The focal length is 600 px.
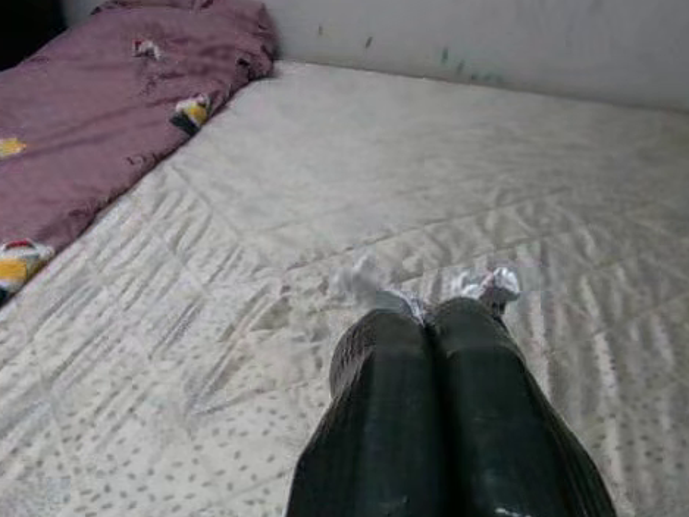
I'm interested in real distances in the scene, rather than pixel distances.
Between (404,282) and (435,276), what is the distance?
4.4cm

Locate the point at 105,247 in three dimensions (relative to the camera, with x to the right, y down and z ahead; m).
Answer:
(-0.314, -0.013, 0.808)

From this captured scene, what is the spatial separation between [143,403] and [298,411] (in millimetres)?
151

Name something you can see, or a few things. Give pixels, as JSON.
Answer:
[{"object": "crumpled white scrap", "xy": [372, 285]}]

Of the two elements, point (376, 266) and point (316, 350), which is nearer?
point (316, 350)

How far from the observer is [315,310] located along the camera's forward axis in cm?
71.1

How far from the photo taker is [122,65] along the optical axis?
49.44 inches

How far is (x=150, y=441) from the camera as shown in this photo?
1.806ft

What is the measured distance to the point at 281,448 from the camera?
54.5 centimetres

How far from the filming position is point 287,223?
2.856 feet

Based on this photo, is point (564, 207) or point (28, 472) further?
point (564, 207)

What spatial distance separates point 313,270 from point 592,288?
1.191 ft

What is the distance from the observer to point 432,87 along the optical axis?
1.380 meters

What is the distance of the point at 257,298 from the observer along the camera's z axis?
727 mm

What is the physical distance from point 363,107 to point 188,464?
89.7 cm

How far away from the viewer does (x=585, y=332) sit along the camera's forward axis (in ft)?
2.267

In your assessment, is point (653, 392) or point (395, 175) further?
point (395, 175)

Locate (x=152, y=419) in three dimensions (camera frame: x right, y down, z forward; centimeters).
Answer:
(-18.2, 15.3, 57.2)
